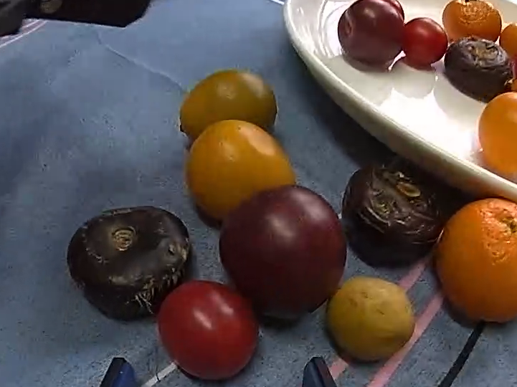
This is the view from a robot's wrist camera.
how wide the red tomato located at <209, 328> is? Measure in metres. Measured across, the red tomato located at <209, 328> comes to 0.031 metres.
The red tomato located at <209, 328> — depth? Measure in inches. The red tomato located at <209, 328> sits 4.9 inches from the camera.
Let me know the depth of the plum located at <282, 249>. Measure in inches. Measured from the camera, the plum located at <282, 249> is 5.0 inches away.
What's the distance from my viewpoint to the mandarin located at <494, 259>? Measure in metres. The camera is separated from the mandarin located at <494, 259> by 0.126 metres.
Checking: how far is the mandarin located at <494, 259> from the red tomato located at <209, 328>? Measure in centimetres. From the mandarin located at <494, 259> to the red tomato located at <209, 328> it is 9.6 centimetres.
